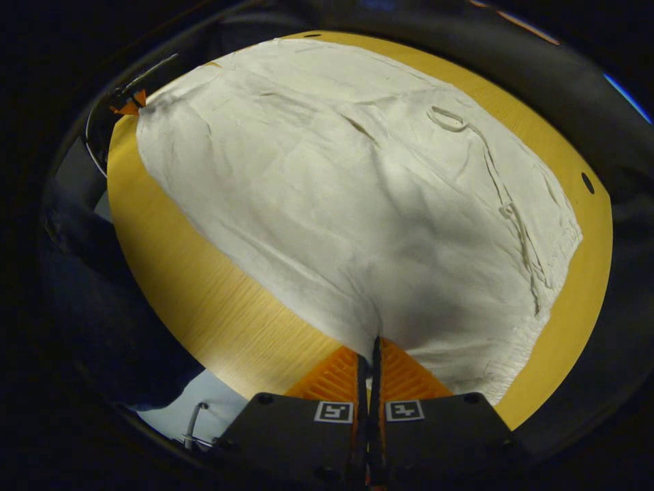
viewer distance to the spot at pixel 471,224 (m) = 0.162
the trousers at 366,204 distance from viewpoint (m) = 0.176
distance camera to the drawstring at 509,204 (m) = 0.164
